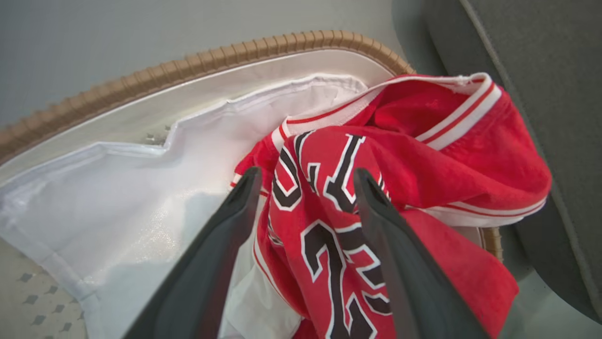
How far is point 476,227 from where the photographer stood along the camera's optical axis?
0.17 meters

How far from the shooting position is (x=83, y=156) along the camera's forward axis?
118mm

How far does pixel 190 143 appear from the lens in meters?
0.16

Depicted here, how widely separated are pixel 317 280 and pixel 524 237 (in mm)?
360

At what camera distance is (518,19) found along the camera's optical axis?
0.23 meters

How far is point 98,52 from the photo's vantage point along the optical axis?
0.795 ft

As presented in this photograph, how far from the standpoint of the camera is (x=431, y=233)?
15.3cm

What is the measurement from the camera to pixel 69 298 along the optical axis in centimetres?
14.0

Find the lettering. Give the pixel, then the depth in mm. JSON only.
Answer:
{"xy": [307, 174], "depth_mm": 135}

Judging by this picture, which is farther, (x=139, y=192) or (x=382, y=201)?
(x=139, y=192)

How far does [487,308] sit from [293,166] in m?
0.16

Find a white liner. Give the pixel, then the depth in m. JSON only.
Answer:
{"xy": [141, 197], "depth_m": 0.163}

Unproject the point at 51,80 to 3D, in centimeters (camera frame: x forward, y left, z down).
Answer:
(22.5, 26.2, -8.6)

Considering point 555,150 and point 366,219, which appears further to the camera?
point 555,150

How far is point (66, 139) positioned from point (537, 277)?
0.59m

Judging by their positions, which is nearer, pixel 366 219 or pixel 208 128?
pixel 366 219

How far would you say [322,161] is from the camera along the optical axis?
0.14m

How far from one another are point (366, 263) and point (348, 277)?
19 mm

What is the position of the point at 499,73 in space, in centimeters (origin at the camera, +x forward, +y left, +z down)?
(26.3, -23.5, -10.5)
